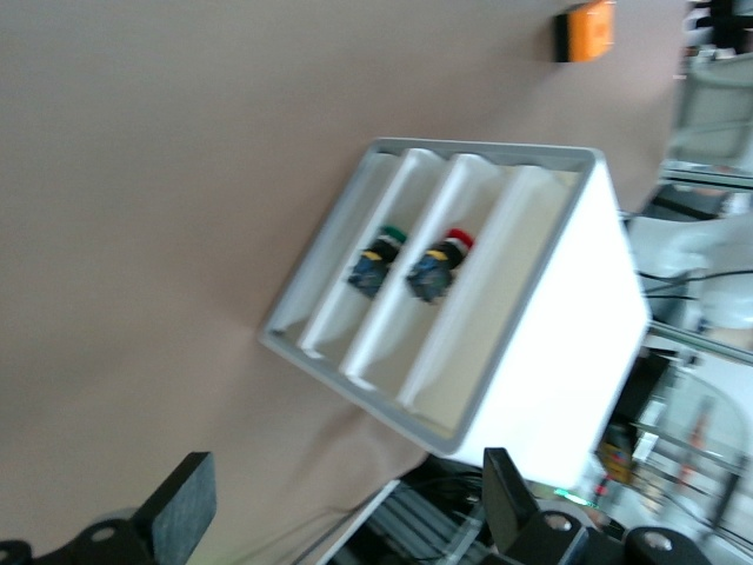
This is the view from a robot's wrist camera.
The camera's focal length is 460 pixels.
1. What's the along-axis gap between the gripper tips and the red-capped button near (446,258)? No need to be exact.
About 29cm.
2. To aim the TCP right at the red-capped button near (446,258), is that up or down in the image?
It has to go up to point at the red-capped button near (446,258).
3. What's the sideways correction so the jaws line up with the red-capped button near (446,258)? No need to be exact.
Should be 8cm to the right.
4. Quick sanity check: is the green-capped button near (379,258) closer than 70cm to the end effector tips?
Yes
